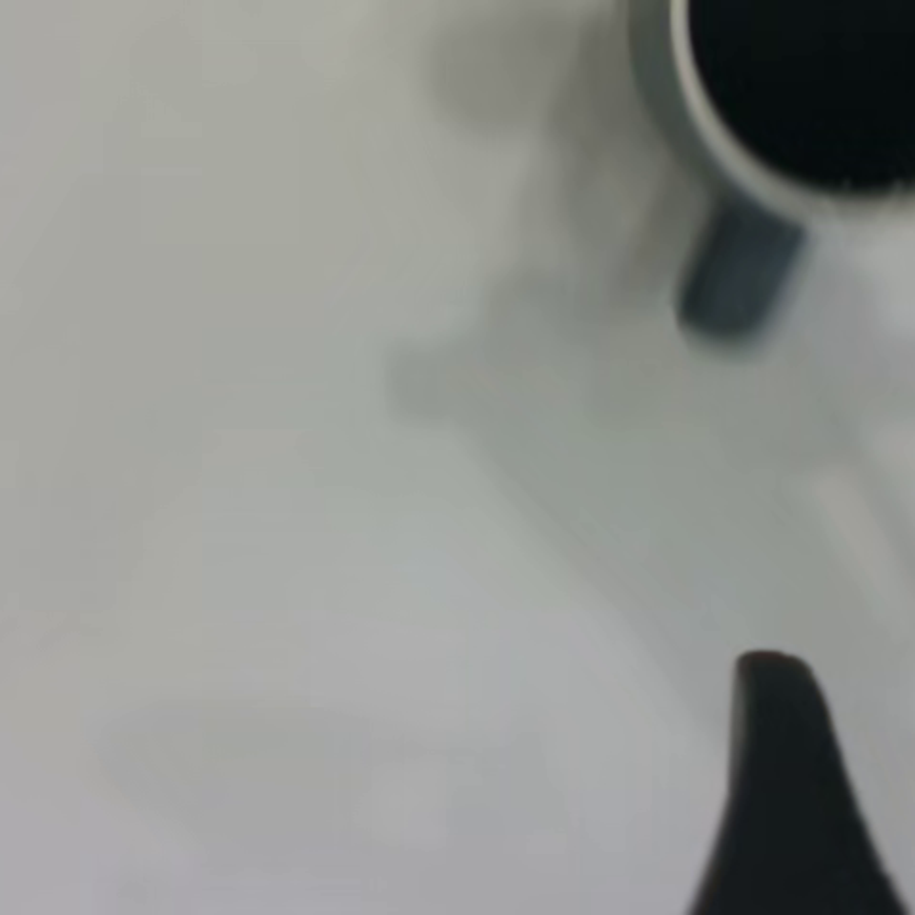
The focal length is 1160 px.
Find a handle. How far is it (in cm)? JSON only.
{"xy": [748, 256], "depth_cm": 27.5}
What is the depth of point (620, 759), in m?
0.397
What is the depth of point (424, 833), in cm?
40.9
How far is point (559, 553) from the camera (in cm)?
37.1
